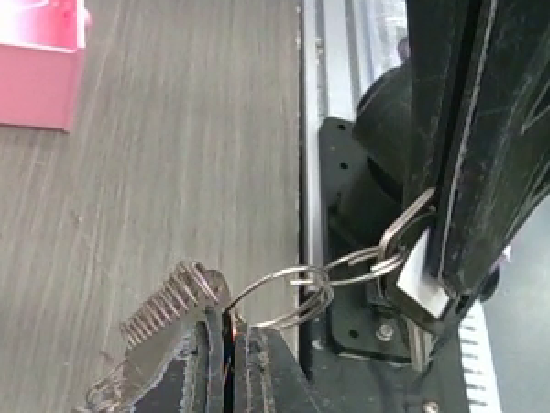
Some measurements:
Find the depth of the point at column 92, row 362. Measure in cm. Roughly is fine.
39 cm from the camera.
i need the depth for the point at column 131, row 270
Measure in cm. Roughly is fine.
I'd estimate 43 cm.
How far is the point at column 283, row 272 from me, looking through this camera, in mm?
That's 424 mm.
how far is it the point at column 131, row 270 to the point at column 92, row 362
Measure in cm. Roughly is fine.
My estimate is 7 cm.
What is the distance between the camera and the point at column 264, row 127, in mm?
Somewhere near 546 mm.
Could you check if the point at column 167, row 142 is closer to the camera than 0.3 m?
nope
